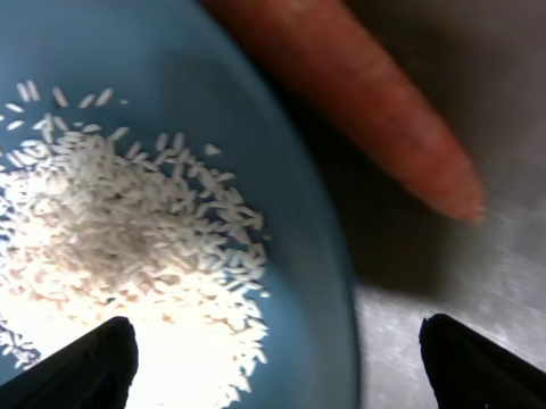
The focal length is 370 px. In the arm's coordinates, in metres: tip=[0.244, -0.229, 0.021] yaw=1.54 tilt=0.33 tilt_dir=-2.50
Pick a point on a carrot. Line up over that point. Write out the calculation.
Carrot: pixel (302, 35)
Spot straight below the gripper: (288, 295)
Error right in the picture ≈ 0.005 m
Error up in the picture ≈ 0.073 m
Picture right, in the arm's axes = (cos(yaw), sin(yaw)) = (cos(1.54), sin(1.54)) = (0.031, 1.000)
Picture up, in the arm's axes = (-sin(yaw), cos(yaw)) = (-1.000, 0.031)
Move = error right * picture right + error up * picture up = 0.005 * (0.031, 1.000) + 0.073 * (-1.000, 0.031) = (-0.073, 0.007) m
Goal = tip + move = (0.244, -0.229) + (-0.073, 0.007) = (0.171, -0.222) m
Length of the move = sqrt((-0.073)^2 + 0.007^2) = 0.073 m
Lined up before the move (within 0.02 m)? 0.073 >= 0.02, so no
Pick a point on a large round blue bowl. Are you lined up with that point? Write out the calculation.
Large round blue bowl: pixel (145, 47)
Spot straight below the gripper: (288, 295)
Error right in the picture ≈ -0.043 m
Error up in the picture ≈ 0.076 m
Picture right, in the arm's axes = (cos(yaw), sin(yaw)) = (cos(1.54), sin(1.54)) = (0.031, 1.000)
Picture up, in the arm's axes = (-sin(yaw), cos(yaw)) = (-1.000, 0.031)
Move = error right * picture right + error up * picture up = -0.043 * (0.031, 1.000) + 0.076 * (-1.000, 0.031) = (-0.077, -0.041) m
Goal = tip + move = (0.244, -0.229) + (-0.077, -0.041) = (0.167, -0.270) m
Length of the move = sqrt((-0.077)^2 + (-0.041)^2) = 0.087 m
Lined up (within 0.02 m)? 0.087 >= 0.02, so no
